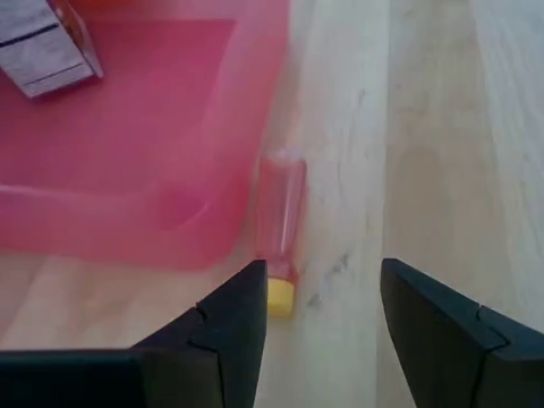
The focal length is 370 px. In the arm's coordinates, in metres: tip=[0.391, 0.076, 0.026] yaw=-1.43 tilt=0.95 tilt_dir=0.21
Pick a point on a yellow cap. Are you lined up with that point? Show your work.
Yellow cap: pixel (281, 297)
Going straight down, the gripper lands at: (324, 307)
Offset right in the picture ≈ -0.016 m
Offset up in the picture ≈ 0.002 m
Picture right, in the arm's axes = (cos(yaw), sin(yaw)) = (cos(-1.43), sin(-1.43)) = (0.140, -0.990)
Picture up, in the arm's axes = (-sin(yaw), cos(yaw)) = (0.990, 0.140)
Move = offset right * picture right + offset up * picture up = -0.016 * (0.140, -0.990) + 0.002 * (0.990, 0.140) = (0.000, 0.016) m
New position = tip + move = (0.391, 0.076) + (0.000, 0.016) = (0.391, 0.092) m
Distance to move = sqrt(0.000^2 + 0.016^2) = 0.016 m
Lined up (within 0.02 m)? 0.016 < 0.02, so yes
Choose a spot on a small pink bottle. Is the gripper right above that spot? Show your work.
Small pink bottle: pixel (281, 227)
Going straight down, the gripper lands at: (324, 307)
Offset right in the picture ≈ -0.016 m
Offset up in the picture ≈ 0.033 m
Picture right, in the arm's axes = (cos(yaw), sin(yaw)) = (cos(-1.43), sin(-1.43)) = (0.140, -0.990)
Picture up, in the arm's axes = (-sin(yaw), cos(yaw)) = (0.990, 0.140)
Move = offset right * picture right + offset up * picture up = -0.016 * (0.140, -0.990) + 0.033 * (0.990, 0.140) = (0.030, 0.020) m
New position = tip + move = (0.391, 0.076) + (0.030, 0.020) = (0.421, 0.096) m
Distance to move = sqrt(0.030^2 + 0.020^2) = 0.036 m
Lined up (within 0.02 m)? 0.036 >= 0.02, so no
